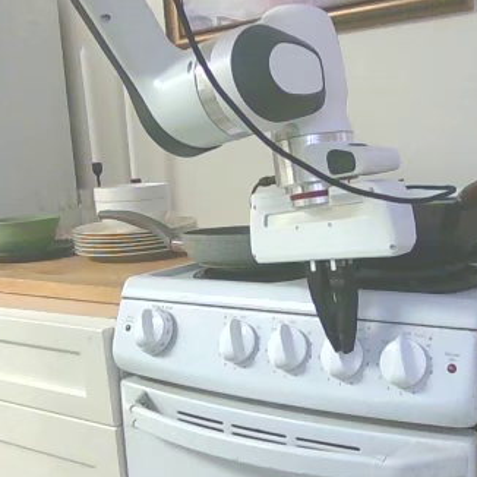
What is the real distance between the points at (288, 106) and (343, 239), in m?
0.144
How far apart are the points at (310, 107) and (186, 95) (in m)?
0.111
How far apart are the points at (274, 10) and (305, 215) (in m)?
0.203
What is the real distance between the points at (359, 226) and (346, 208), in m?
0.024
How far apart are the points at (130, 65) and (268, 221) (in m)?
0.214
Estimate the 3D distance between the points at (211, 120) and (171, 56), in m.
0.088
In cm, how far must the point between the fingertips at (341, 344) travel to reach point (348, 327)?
2.3
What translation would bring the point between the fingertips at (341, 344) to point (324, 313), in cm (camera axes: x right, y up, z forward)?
-1.9, 3.3, -0.4
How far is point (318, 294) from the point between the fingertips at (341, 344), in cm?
5.8
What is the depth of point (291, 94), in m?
0.497
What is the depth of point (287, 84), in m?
0.496
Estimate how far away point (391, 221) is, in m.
0.527
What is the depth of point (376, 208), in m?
0.536
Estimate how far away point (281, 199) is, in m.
0.620
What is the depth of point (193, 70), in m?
0.509
